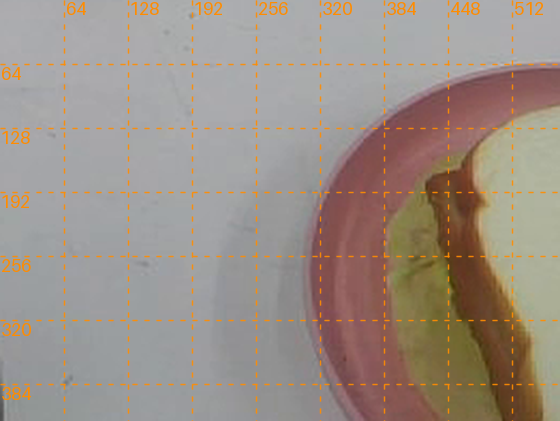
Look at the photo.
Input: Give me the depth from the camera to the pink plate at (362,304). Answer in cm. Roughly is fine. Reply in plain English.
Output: That's 40 centimetres.
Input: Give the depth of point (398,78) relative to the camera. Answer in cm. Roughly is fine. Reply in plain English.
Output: I'd estimate 49 centimetres.
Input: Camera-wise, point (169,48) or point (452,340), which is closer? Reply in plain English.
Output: Looks like point (452,340).
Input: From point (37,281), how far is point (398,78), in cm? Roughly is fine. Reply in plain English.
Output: Around 18 centimetres.
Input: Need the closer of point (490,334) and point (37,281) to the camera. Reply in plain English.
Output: Point (490,334), it seems.
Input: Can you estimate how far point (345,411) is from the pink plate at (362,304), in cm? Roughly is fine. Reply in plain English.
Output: About 5 centimetres apart.
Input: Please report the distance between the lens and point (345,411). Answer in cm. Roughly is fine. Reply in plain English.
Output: The camera is 36 centimetres from point (345,411).
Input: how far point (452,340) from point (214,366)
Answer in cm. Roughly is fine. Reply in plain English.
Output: My estimate is 9 centimetres.
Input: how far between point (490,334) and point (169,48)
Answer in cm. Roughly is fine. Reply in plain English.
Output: Roughly 22 centimetres in a straight line.
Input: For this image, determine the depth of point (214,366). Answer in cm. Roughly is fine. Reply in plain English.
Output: About 40 centimetres.
